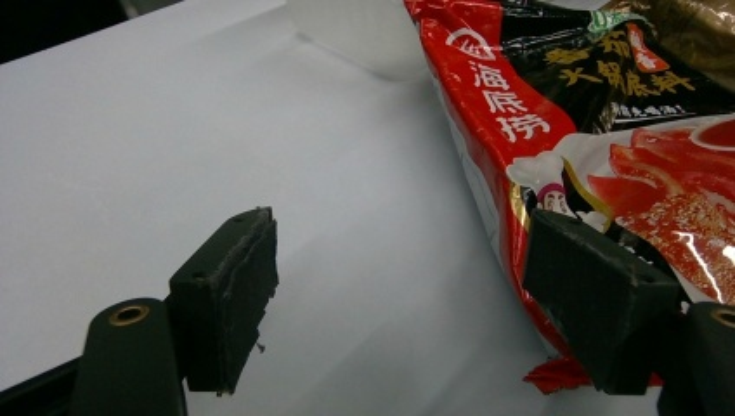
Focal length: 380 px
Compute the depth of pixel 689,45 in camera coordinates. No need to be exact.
The estimated depth of pixel 689,45 from the camera is 8 inches.

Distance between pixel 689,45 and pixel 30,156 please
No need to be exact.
Straight-line distance, pixel 689,45 to pixel 30,156: 15 inches.

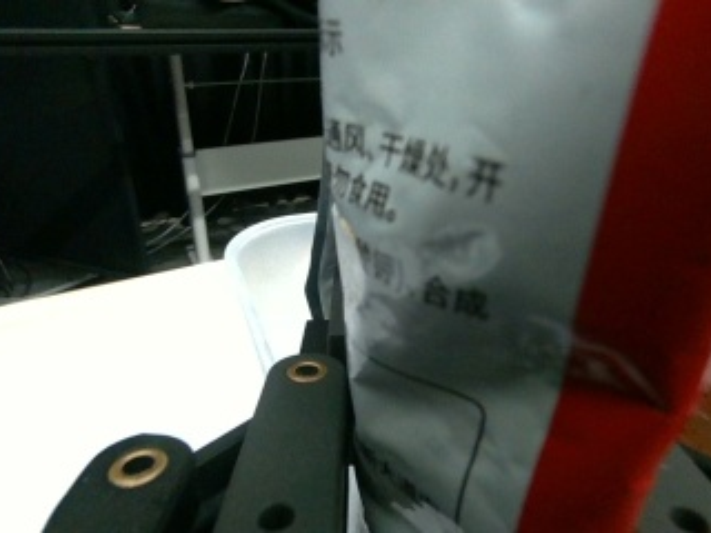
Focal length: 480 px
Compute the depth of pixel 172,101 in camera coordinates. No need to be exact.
The estimated depth of pixel 172,101 from the camera is 55 inches.

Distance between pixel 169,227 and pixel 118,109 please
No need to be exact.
Straight-line distance, pixel 169,227 to pixel 118,109: 27 inches.

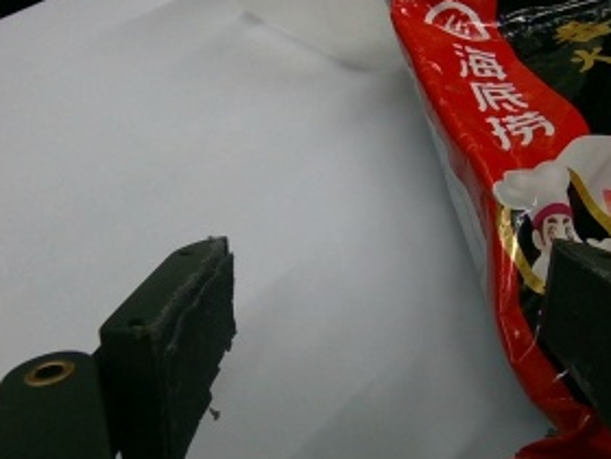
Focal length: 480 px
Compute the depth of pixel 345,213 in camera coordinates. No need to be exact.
The estimated depth of pixel 345,213 from the camera is 7 inches.

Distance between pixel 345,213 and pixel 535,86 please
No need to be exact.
Straight-line distance, pixel 345,213 to pixel 535,86: 3 inches.

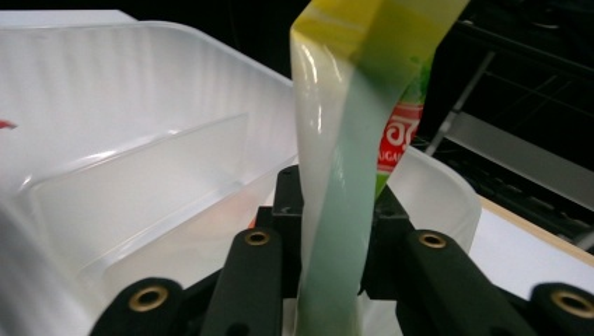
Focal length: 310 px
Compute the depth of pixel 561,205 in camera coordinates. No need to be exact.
The estimated depth of pixel 561,205 from the camera is 64 inches.

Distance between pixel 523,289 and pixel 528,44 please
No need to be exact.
Straight-line distance, pixel 523,289 to pixel 528,44: 34 inches.

